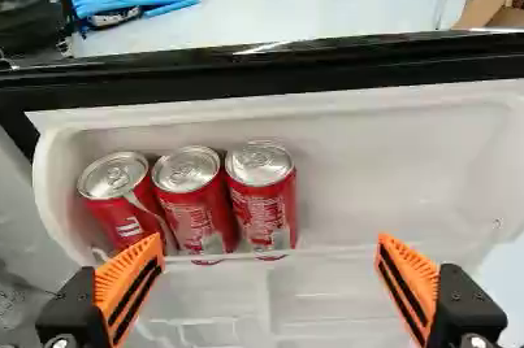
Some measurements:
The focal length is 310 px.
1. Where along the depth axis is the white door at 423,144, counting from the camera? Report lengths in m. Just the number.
0.267
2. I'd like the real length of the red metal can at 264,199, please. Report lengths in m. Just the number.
0.091
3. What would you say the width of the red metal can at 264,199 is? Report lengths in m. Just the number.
0.051
